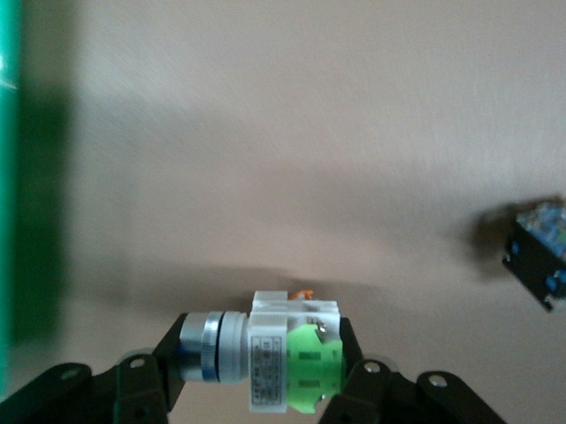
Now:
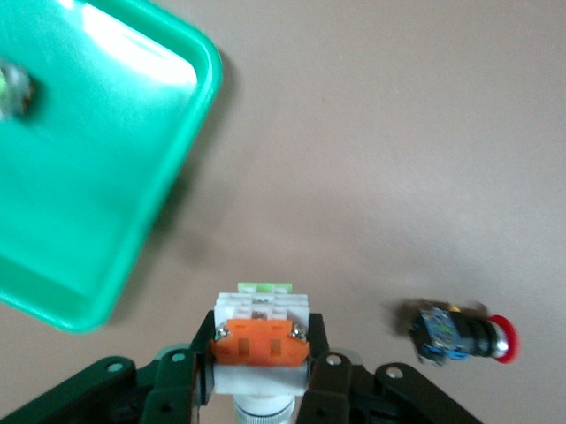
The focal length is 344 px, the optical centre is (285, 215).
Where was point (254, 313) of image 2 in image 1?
moved
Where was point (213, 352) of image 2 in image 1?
on the gripper
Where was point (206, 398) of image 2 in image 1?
on the gripper
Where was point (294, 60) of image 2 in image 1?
out of view
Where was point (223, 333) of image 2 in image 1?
moved
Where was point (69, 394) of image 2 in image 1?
on the gripper
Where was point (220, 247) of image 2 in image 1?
[152, 219]
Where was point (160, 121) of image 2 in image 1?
out of view
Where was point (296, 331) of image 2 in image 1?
moved
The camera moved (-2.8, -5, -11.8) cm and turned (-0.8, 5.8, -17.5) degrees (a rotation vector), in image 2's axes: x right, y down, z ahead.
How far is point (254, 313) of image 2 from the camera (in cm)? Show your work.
In image 1: it moved, so can't triangulate
Estimated depth ≈ 13.3 cm
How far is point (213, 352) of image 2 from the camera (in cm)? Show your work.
In image 1: it moves with the camera, so can't triangulate
Estimated depth ≈ 13.3 cm
